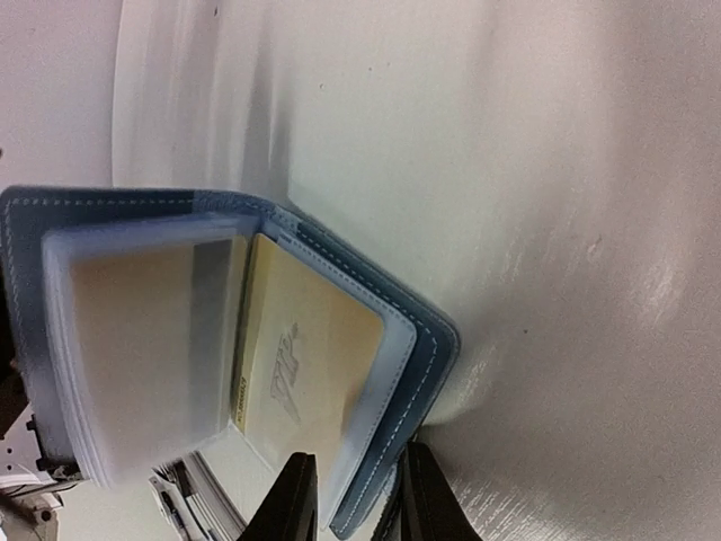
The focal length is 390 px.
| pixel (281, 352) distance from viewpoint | 0.112m |
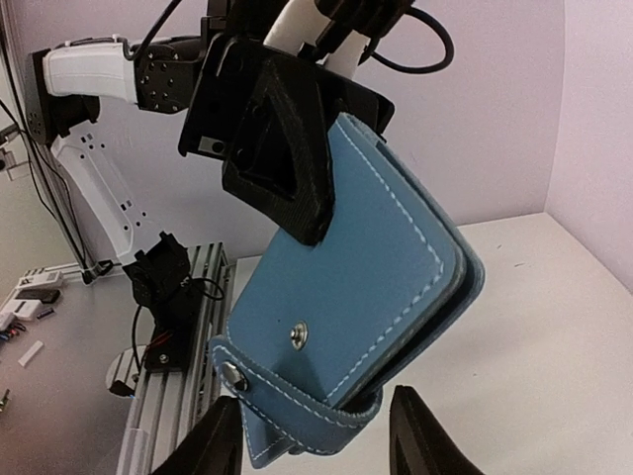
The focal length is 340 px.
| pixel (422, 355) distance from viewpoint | 0.423m |
